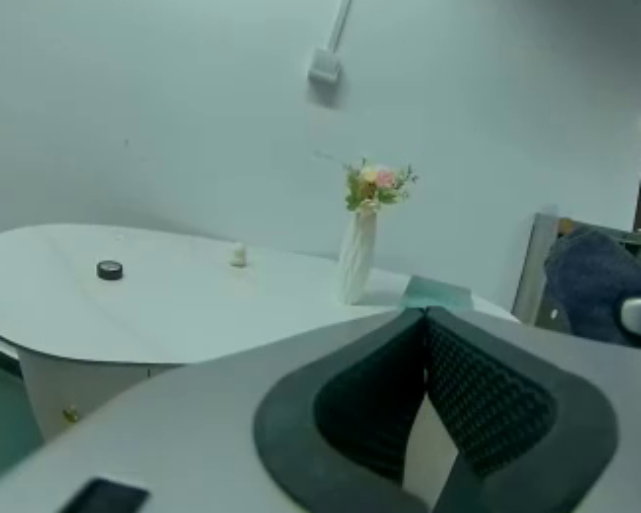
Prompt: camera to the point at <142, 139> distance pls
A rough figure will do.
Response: The camera is 82 cm from the point at <142, 139>.

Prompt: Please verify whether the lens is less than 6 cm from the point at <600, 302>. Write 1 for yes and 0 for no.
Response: 0

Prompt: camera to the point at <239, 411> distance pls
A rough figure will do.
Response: The point at <239, 411> sits about 7 cm away.

